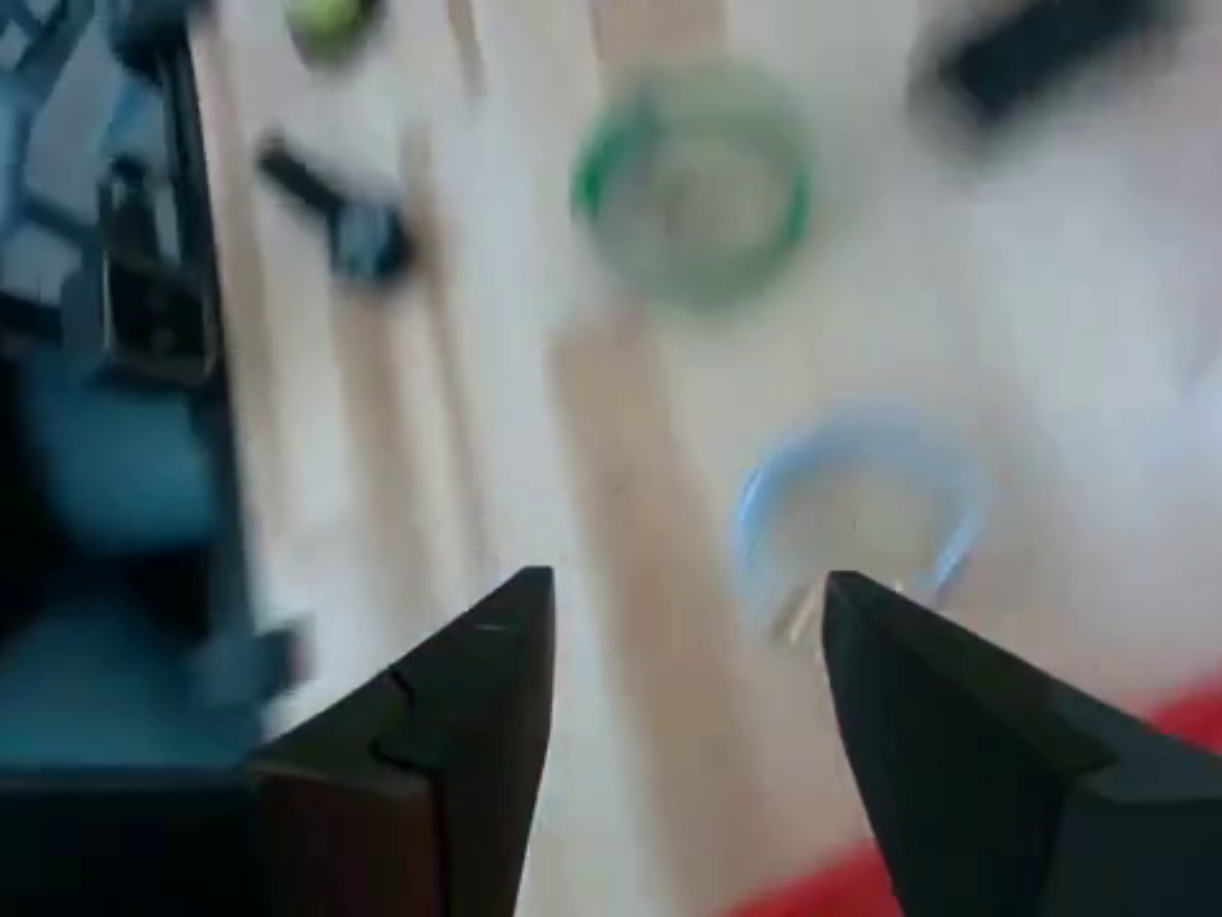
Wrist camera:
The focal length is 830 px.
Q: Trimming the picture from its right side, which would disappear sooner: the pale watch @ (367, 243) or the green watch @ (691, 179)?
A: The green watch
Q: Is a leftward move in the image the correct choice for getting from the green watch @ (691, 179) to the pale watch @ (367, 243)?
A: Yes
